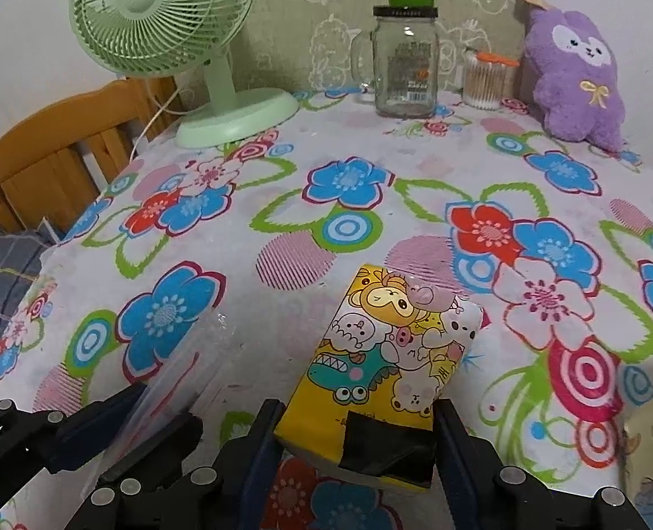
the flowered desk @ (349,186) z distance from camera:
29 centimetres
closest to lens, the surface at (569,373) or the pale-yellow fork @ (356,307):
Not in this picture
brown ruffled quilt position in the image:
Not in frame
